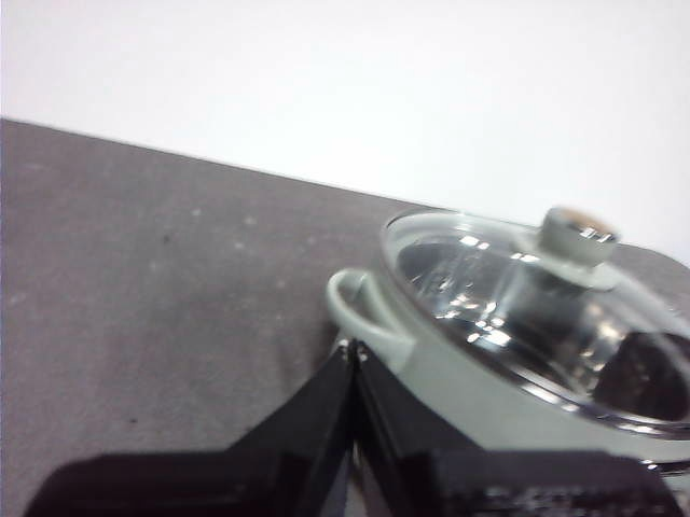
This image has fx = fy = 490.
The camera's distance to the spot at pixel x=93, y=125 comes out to 69 cm.
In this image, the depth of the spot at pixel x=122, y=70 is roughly 66 cm.
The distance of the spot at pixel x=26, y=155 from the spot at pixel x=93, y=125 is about 12 cm.
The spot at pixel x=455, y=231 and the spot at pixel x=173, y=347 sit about 24 cm from each other.
